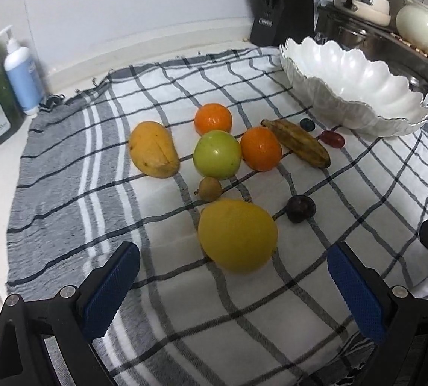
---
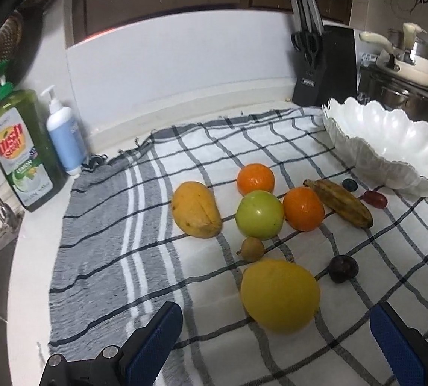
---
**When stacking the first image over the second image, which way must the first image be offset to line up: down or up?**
down

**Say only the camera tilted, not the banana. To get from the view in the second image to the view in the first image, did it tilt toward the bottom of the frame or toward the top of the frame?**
toward the bottom of the frame

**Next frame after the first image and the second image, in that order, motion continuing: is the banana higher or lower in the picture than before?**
lower

